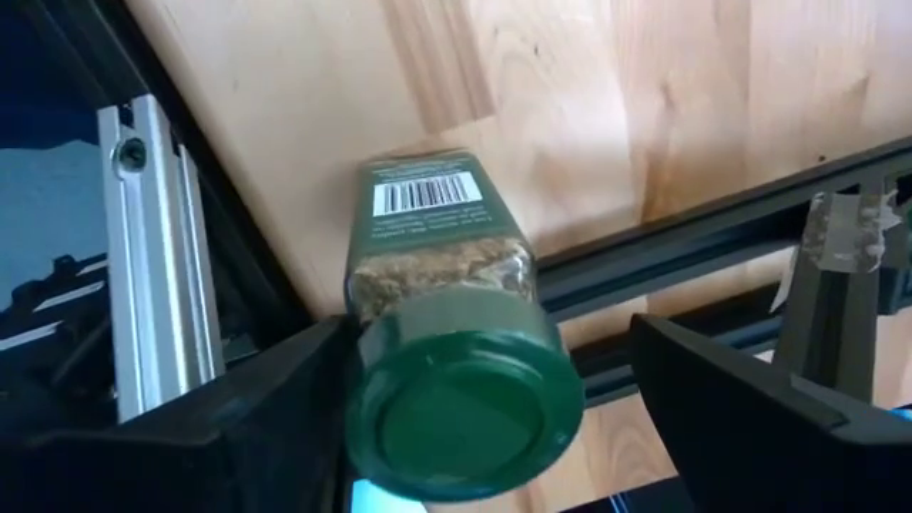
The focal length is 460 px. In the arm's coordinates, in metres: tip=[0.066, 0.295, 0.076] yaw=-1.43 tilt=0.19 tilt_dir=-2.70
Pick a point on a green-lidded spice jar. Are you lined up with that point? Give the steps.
Green-lidded spice jar: at (455, 321)
Going straight down, the gripper lands at: (501, 334)
Offset right in the image ≈ -0.012 m
Offset up in the image ≈ 0.022 m
Image right, in the arm's axes = (cos(yaw), sin(yaw)) = (cos(-1.43), sin(-1.43)) = (0.140, -0.990)
Image up, in the arm's axes = (-sin(yaw), cos(yaw)) = (0.990, 0.140)
Move = offset right * image right + offset up * image up = -0.012 * (0.140, -0.990) + 0.022 * (0.990, 0.140) = (0.020, 0.015) m
Target = tip + move = (0.066, 0.295) + (0.020, 0.015) = (0.086, 0.310) m
Distance to move = sqrt(0.020^2 + 0.015^2) = 0.025 m
Lined up (within 0.02 m)? 0.025 >= 0.02, so no
